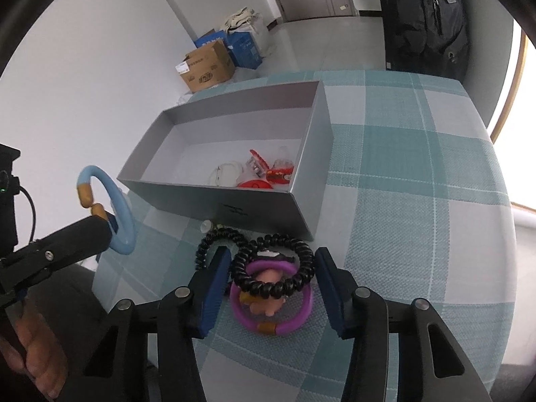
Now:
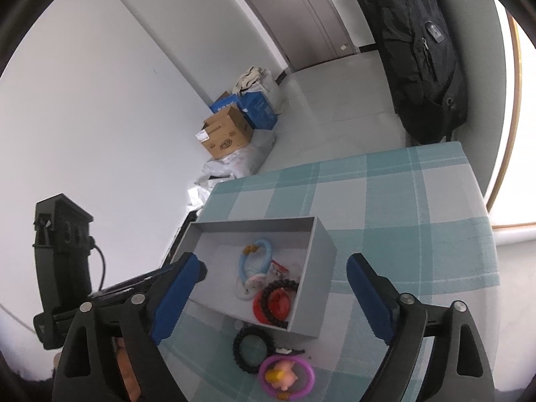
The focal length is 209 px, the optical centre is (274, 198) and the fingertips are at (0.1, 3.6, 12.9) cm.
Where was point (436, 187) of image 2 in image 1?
[439, 106]
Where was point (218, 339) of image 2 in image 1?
[177, 250]
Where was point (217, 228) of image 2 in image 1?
[192, 115]
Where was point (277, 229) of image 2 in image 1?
[270, 105]
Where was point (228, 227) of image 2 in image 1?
[207, 109]
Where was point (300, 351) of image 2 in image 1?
[290, 258]
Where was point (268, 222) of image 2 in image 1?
[260, 93]
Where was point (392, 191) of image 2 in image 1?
[393, 99]
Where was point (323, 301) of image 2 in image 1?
[321, 190]
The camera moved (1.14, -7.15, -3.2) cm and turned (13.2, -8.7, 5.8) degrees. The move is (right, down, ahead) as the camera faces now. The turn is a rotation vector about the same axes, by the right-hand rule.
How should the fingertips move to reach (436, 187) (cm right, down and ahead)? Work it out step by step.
In image 1: (439, 106)
Lens distortion: too large to triangulate
Depth ≈ 17.8 cm
Right of the camera ≈ 17.9 cm
Down from the camera ≈ -1.2 cm
Offset = (right, down, depth) − fingertips = (17.9, -1.2, 17.8) − (0.1, 3.6, 12.9) = (17.8, -4.8, 4.9) cm
Would closing now pinch that exact spot? no
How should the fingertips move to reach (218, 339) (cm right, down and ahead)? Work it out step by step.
In image 1: (177, 250)
Lens distortion: too large to triangulate
Depth ≈ 19.8 cm
Right of the camera ≈ -6.6 cm
Down from the camera ≈ 16.7 cm
Offset = (right, down, depth) − fingertips = (-6.6, 16.7, 19.8) − (0.1, 3.6, 12.9) = (-6.7, 13.1, 6.9) cm
Would closing now pinch that exact spot? no
